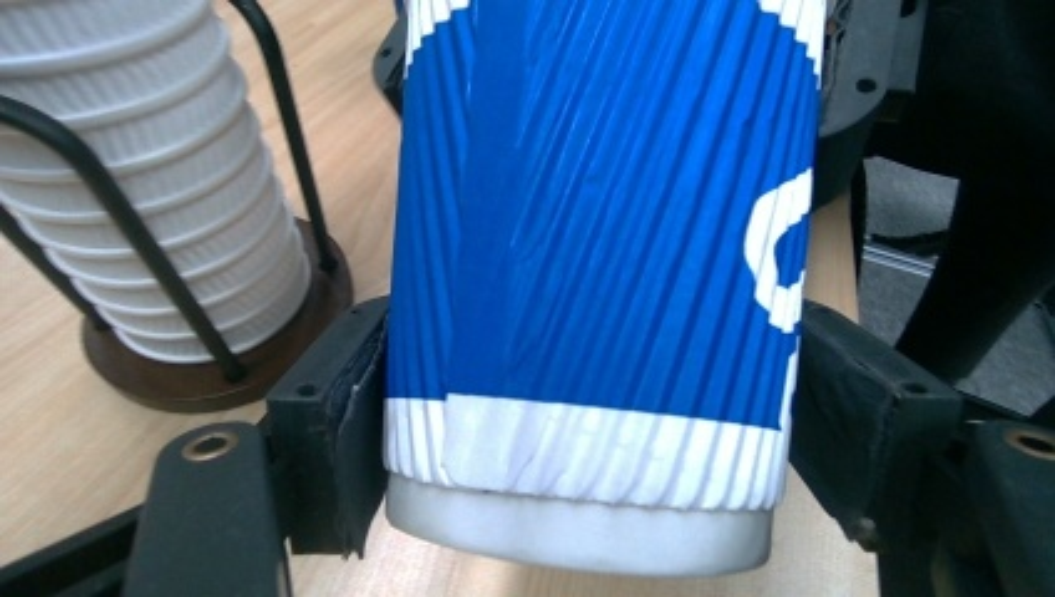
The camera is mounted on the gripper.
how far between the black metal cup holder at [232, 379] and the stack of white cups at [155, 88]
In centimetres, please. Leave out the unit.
11.0
